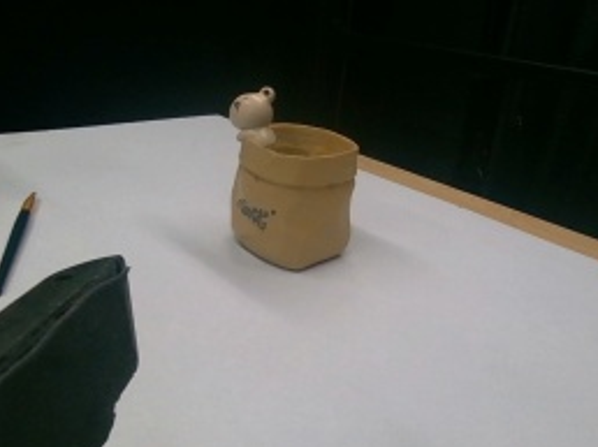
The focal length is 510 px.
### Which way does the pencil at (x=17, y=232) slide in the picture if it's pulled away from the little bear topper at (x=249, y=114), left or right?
left

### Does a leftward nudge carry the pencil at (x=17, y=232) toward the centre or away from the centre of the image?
away from the centre

